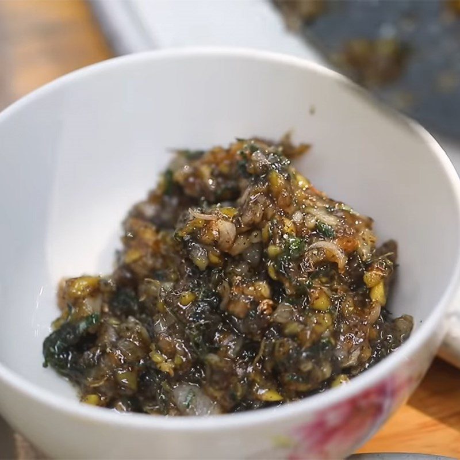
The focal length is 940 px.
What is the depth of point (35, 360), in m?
0.215
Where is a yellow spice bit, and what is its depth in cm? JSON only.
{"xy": [83, 285], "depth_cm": 21.9}
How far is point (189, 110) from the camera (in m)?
0.249
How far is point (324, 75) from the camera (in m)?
0.233
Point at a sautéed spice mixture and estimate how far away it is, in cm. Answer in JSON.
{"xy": [230, 294], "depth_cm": 19.6}
